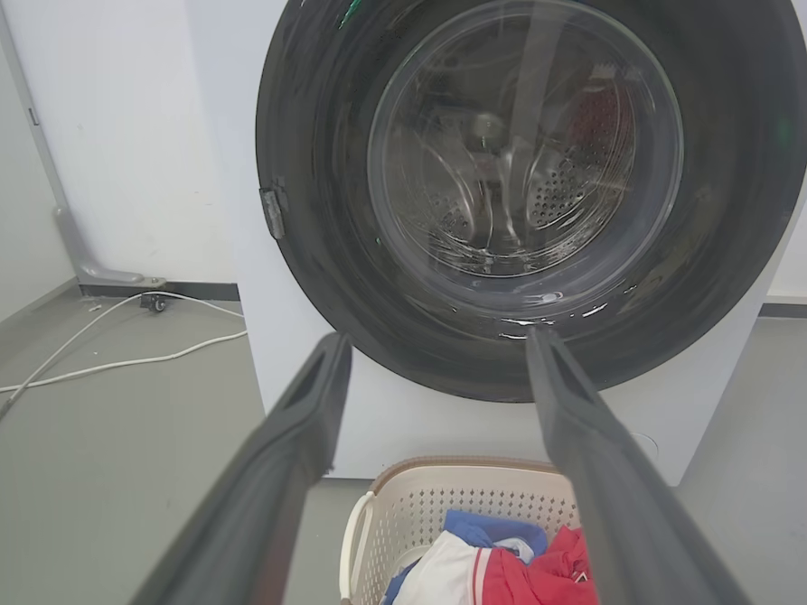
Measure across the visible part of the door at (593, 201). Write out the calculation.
Real span ≈ 48.3 cm
Endpoints: (261, 201), (795, 201)
Span in pixels = 795 - 261 = 534 px
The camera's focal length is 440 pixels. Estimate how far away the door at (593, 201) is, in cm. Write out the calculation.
Depth = focal length · real span / span in pixels = 440 · 48.3 / 534 = 39.8 cm
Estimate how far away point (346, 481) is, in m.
0.679
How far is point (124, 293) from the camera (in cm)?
113.9
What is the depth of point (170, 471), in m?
0.693
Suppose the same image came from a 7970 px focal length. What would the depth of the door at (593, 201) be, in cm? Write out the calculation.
Depth = focal length · real span / span in pixels = 7970 · 48.3 / 534 = 720.9 cm
